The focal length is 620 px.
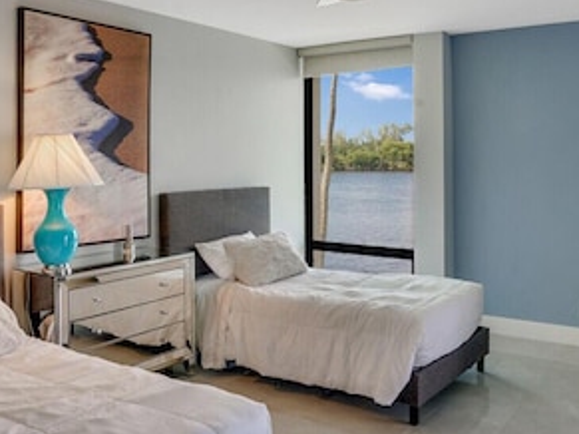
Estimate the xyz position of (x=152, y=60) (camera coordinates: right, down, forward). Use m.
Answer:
(-0.93, -1.08, 4.24)

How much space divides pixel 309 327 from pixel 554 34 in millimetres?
2871

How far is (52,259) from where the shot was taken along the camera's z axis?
3.36m

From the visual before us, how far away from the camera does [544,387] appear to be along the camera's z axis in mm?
3814

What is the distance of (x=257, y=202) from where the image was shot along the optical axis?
507cm

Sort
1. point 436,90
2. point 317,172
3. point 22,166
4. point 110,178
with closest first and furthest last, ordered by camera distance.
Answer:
point 22,166
point 110,178
point 436,90
point 317,172

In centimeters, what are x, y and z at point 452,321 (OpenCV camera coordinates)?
(97, 61, 365)

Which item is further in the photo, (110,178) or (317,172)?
(317,172)

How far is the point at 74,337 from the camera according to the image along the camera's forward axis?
143 inches

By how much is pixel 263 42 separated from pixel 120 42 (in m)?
1.51

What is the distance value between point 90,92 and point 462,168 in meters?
2.91

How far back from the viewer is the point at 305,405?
367cm

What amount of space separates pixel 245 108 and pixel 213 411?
320 centimetres

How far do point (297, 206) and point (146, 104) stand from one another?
1931 millimetres

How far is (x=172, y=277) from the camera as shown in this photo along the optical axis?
3.96 m

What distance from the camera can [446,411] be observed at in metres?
3.52

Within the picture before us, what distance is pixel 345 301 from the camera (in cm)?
368

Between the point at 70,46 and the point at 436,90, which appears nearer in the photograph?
the point at 70,46

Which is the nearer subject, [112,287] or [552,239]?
[112,287]

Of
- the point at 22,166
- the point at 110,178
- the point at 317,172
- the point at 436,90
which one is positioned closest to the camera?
the point at 22,166

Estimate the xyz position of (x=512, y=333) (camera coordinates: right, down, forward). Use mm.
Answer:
(1759, 905, 4853)

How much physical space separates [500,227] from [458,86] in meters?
1.20

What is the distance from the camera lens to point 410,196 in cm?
524
